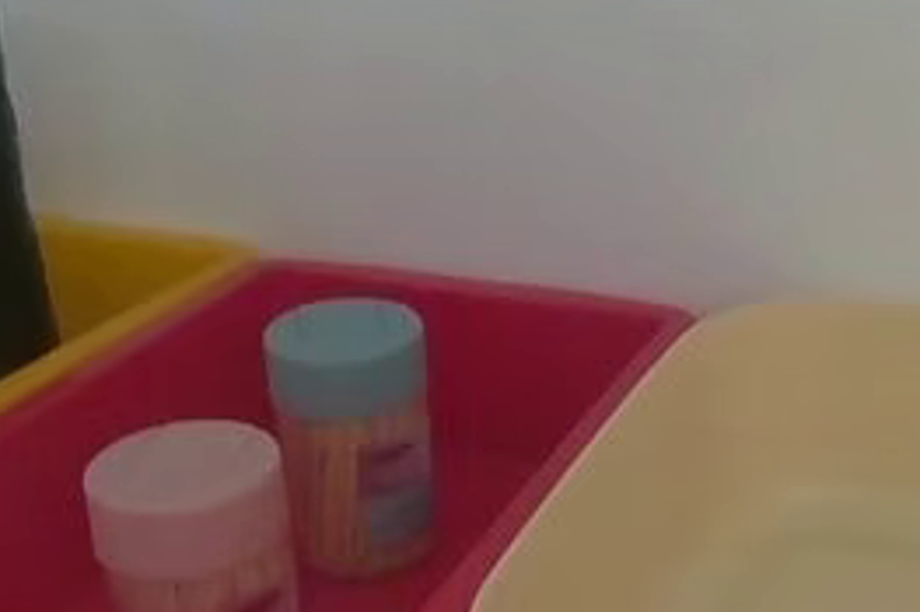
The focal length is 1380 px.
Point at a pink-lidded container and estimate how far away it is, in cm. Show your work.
Pixel: (187, 498)
Opposite edges: (105, 570), (289, 547)
Apparent size = √((289 - 105)² + (570 - 547)²) = 185 px
Physical size ≈ 4.5 cm
Distance from the camera = focal length × physical size / apparent size = 1380 × 4.5 / 185 = 33.6 cm
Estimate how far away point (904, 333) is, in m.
0.466
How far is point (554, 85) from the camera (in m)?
0.483
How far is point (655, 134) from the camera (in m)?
0.478
